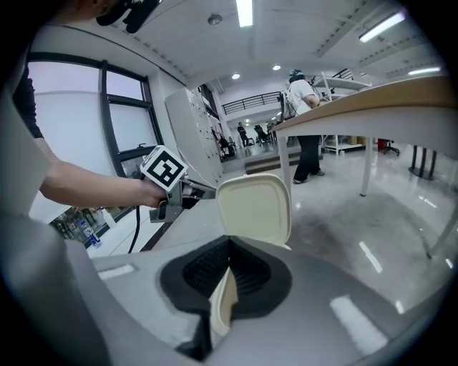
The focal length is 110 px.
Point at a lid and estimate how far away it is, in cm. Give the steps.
Location: (254, 207)
Edge pixels: (219, 209), (290, 209)
Span in pixels = 290 − 219 = 71 px
True span ≈ 19.1 cm
Distance = focal length × true span / span in pixels = 110 × 19.1 / 71 = 29.6 cm
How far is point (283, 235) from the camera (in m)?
0.275
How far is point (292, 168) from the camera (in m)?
1.986
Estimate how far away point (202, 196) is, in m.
0.263
